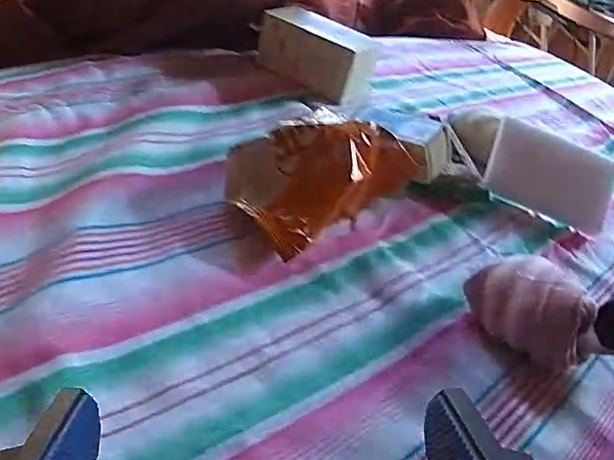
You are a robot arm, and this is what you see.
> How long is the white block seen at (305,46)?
10.2 centimetres.
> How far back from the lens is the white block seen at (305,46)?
43.4 centimetres.
